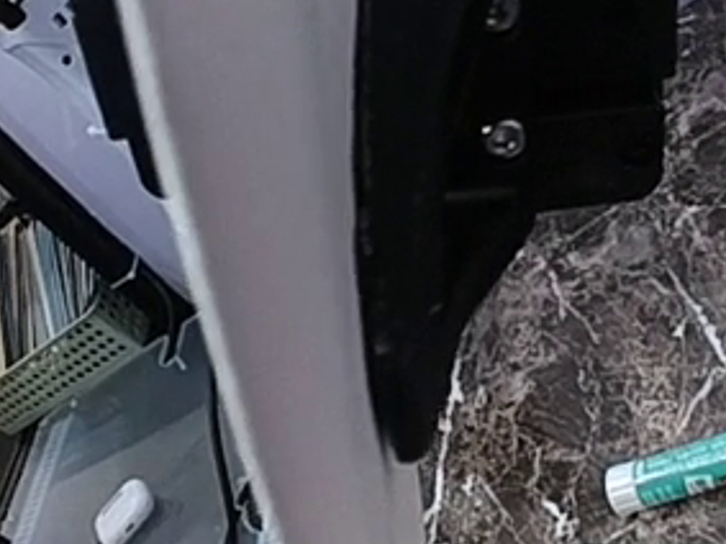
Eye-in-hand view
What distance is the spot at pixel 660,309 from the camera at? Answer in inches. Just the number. 18.3
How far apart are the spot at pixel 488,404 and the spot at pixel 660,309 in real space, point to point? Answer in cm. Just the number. 11.6
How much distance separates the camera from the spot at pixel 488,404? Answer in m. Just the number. 0.515
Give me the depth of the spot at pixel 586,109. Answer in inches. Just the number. 5.6
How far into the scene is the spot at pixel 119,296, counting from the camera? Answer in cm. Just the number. 87.9
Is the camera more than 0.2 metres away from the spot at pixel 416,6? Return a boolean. false
